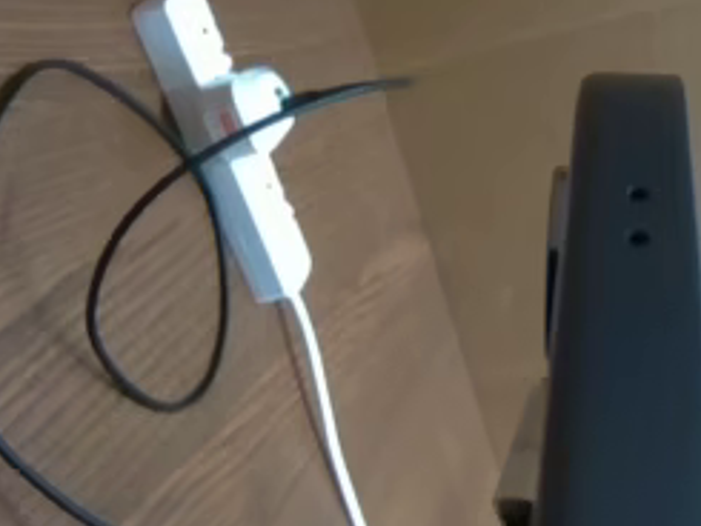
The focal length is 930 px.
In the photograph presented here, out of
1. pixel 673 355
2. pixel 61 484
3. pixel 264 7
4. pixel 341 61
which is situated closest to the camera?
pixel 673 355

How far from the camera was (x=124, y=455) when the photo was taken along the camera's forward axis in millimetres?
493

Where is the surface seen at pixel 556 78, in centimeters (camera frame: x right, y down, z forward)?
(21.9, -19.8, 97.3)

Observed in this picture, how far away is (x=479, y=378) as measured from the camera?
1.093 m

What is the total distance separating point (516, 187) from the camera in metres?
1.019

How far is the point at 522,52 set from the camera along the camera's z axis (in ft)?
3.202

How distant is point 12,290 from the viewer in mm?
452

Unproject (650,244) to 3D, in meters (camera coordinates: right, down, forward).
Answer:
(0.030, -0.002, 0.090)

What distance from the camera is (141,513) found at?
49.4 centimetres

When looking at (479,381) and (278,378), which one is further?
(479,381)

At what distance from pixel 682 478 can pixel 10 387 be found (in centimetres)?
40.4

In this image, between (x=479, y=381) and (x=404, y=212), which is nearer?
(x=404, y=212)

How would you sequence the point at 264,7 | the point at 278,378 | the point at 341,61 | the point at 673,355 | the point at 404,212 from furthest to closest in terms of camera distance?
the point at 404,212
the point at 341,61
the point at 264,7
the point at 278,378
the point at 673,355

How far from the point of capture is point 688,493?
0.069m

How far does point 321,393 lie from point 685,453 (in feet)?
2.055

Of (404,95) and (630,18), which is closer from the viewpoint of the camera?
(630,18)

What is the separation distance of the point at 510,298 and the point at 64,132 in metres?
0.642

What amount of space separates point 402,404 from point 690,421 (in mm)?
788

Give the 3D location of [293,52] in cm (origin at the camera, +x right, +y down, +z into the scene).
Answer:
(-4.4, -17.8, 81.7)

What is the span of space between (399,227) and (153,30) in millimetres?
424

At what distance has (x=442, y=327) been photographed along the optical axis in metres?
1.028

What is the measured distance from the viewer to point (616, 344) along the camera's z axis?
3.20 inches

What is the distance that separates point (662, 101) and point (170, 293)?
0.476 metres
